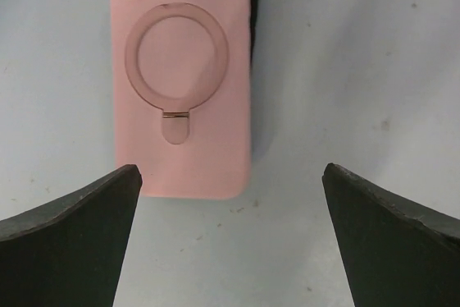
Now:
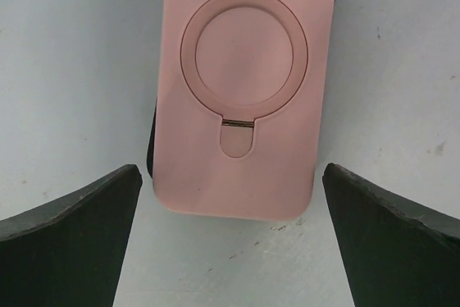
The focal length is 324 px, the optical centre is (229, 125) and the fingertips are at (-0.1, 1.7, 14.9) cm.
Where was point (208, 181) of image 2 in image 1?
[158, 167]
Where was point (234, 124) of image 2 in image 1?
[172, 115]
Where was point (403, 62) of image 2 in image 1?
[335, 45]
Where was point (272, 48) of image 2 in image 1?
[198, 46]
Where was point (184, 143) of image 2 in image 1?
[135, 135]
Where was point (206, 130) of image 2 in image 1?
[150, 122]
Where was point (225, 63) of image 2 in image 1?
[161, 65]
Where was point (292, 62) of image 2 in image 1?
[216, 56]
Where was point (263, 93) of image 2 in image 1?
[193, 86]
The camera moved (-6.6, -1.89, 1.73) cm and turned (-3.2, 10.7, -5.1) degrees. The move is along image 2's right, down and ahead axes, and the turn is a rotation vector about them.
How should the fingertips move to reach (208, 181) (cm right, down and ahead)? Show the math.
Match in image 1: (158, 167)
Lens distortion: small
Corrected for the turn = (158, 167) rotated by (3.2, -10.7, 5.1) degrees = (89, 141)
Shift in x = 89 − 208 = -119 px
Pixels from centre = 89 − 229 = -140 px
Depth = (focal length × move right − pixels from centre × move ahead) ÷ shift = (324 × (-6.6) − (-140) × 1.73) ÷ (-119) = (-2138.4 − (-242.2)) ÷ (-119) = -1896.2 ÷ (-119) = 15.9 cm
Right of the camera = (x − centre x) × depth ÷ focal length = (208 − 229) × 15.9 ÷ 324 = -1.0 cm
Down from the camera = (y − centre y) × depth ÷ focal length = (181 − 125) × 15.9 ÷ 324 = 2.7 cm
Offset = (right, down, depth) − fingertips = (-1.0, 2.7, 15.9) − (-0.1, 1.7, 14.9) = (-0.9, 1.0, 1.0) cm
Between the fingers? maybe
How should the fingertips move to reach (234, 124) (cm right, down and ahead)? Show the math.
Match in image 1: (172, 115)
Lens distortion: small
Corrected for the turn = (172, 115) rotated by (3.2, -10.7, 5.1) degrees = (108, 88)
Shift in x = 108 − 234 = -126 px
Pixels from centre = 108 − 229 = -121 px
Depth = (focal length × move right − pixels from centre × move ahead) ÷ shift = (324 × (-6.6) − (-121) × 1.73) ÷ (-126) = (-2138.4 − (-209.33)) ÷ (-126) = -1929.07 ÷ (-126) = 15.3 cm
Right of the camera = (x − centre x) × depth ÷ focal length = (234 − 229) × 15.3 ÷ 324 = 0.2 cm
Down from the camera = (y − centre y) × depth ÷ focal length = (124 − 125) × 15.3 ÷ 324 = 0.0 cm
Offset = (right, down, depth) − fingertips = (0.2, 0.0, 15.3) − (-0.1, 1.7, 14.9) = (0.3, -1.7, 0.4) cm
Between the fingers? no
